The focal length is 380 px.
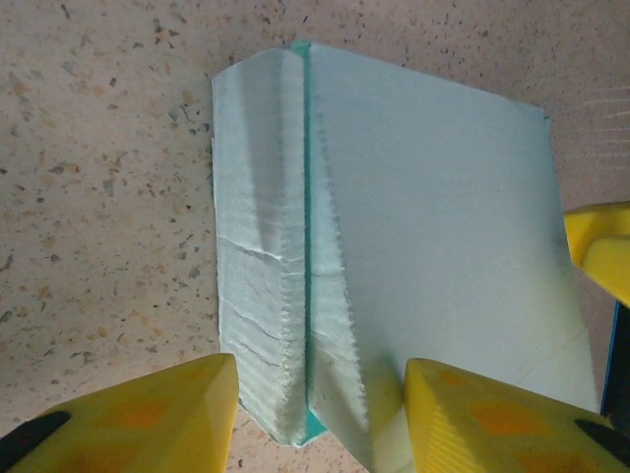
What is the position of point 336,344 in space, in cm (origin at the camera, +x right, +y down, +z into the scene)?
(0.5, 2.5, 8.9)

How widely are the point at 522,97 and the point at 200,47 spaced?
0.728 feet

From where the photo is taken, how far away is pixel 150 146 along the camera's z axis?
0.108 metres

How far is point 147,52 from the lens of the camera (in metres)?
0.104

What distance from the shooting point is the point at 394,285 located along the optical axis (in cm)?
9.7

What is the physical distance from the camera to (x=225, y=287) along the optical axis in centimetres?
12.1

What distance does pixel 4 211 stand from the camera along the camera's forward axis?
0.292 feet

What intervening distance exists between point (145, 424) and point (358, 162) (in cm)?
7.0

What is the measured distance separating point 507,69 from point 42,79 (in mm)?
241

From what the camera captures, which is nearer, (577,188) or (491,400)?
(491,400)

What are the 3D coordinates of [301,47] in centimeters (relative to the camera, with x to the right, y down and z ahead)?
(-0.3, -4.4, 8.9)

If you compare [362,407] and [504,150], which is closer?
[362,407]

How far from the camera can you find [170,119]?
0.110 metres

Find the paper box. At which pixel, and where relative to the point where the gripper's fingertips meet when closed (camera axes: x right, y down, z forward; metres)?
(433,227), offset (0.033, -0.037, 0.019)

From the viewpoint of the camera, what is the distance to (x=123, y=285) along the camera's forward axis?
4.27 inches

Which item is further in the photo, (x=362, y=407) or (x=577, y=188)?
(x=577, y=188)

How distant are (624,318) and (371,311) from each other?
63.7 centimetres

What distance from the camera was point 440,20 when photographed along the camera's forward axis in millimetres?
184
